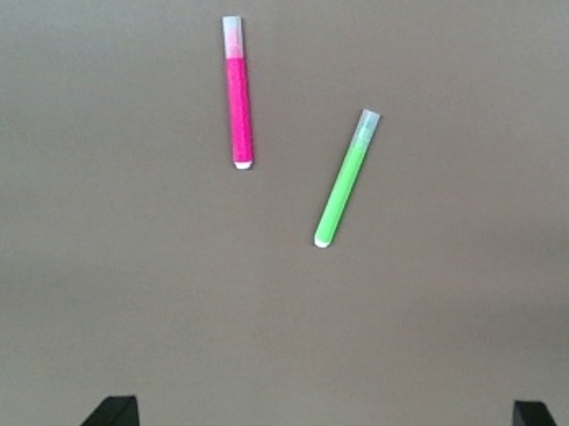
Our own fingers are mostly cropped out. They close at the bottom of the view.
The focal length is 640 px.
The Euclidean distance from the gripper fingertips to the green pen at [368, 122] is 418 millimetres.
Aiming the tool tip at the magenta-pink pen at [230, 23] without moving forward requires 110 millimetres to the left and 154 millimetres up.
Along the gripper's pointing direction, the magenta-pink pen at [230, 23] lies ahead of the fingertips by 406 millimetres.
